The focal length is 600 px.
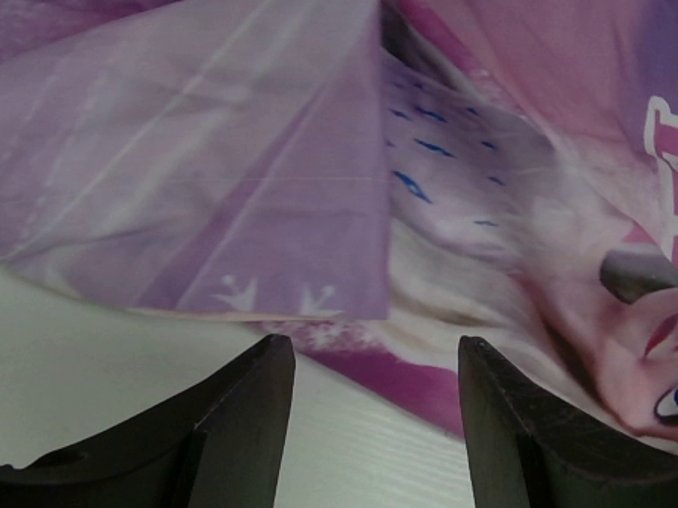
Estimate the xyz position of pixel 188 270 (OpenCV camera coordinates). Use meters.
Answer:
(-0.052, 0.006, 0.214)

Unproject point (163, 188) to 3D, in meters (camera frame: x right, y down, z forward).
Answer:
(-0.061, -0.022, 0.215)

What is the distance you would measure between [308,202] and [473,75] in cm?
7.4

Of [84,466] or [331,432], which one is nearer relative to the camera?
[84,466]

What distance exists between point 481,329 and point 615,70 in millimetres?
115

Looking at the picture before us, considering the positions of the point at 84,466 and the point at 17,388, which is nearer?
the point at 84,466

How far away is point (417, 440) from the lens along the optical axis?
21.8 centimetres

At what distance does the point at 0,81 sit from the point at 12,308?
7.6cm

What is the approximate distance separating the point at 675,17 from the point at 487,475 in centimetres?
21.4

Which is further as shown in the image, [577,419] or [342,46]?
[342,46]

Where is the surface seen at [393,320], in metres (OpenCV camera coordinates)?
(0.020, 0.025, 0.217)

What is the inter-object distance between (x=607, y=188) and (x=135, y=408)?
7.55 inches

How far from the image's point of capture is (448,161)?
22.0 cm

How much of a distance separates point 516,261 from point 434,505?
9.7cm

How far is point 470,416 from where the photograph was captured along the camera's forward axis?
0.12 meters

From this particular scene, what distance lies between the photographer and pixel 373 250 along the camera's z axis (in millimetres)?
217

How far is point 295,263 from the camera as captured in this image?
0.21 meters

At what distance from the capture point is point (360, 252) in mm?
216

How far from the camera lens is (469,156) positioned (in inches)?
8.52

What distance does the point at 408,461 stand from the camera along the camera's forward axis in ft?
0.71

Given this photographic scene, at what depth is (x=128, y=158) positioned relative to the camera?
0.22m
